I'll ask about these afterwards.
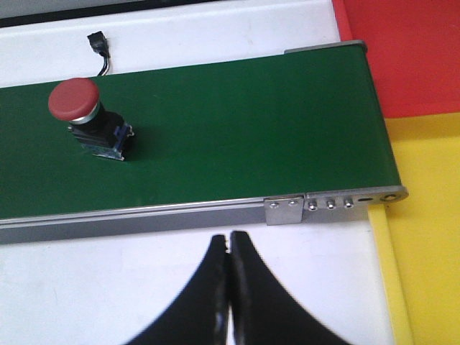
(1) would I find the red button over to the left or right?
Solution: left
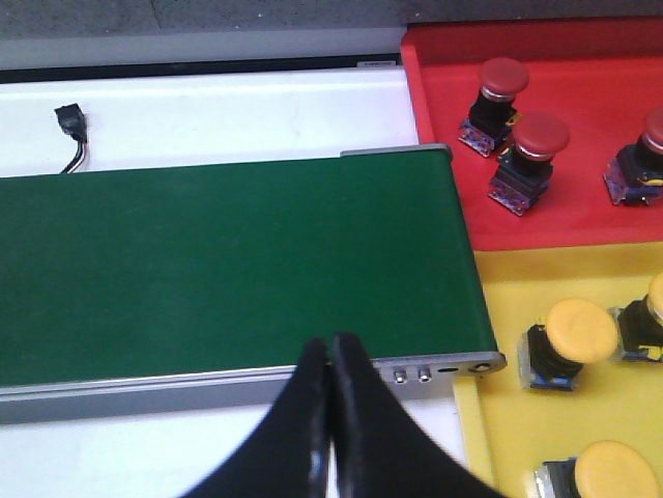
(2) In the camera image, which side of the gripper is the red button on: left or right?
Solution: right
